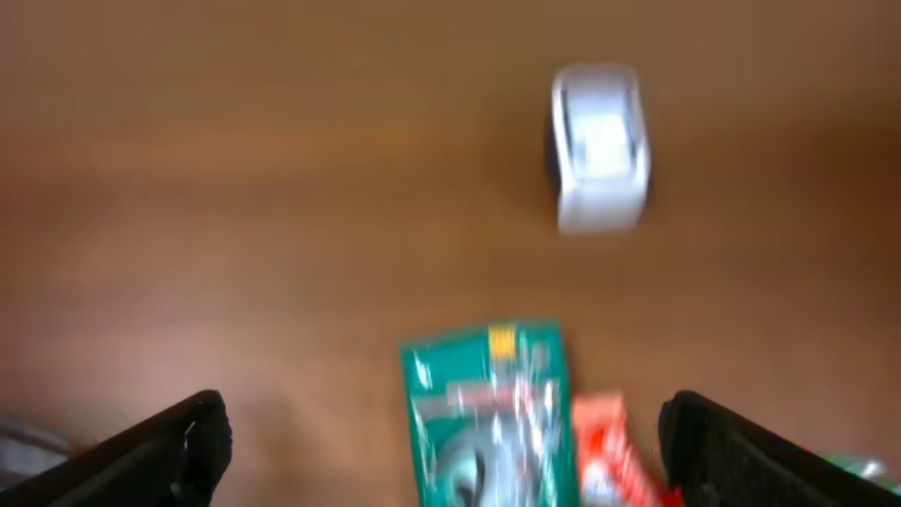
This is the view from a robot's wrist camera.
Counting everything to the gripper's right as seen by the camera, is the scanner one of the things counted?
yes

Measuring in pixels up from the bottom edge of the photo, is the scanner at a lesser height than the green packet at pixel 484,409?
no

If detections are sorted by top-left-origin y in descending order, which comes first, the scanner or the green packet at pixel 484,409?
the green packet

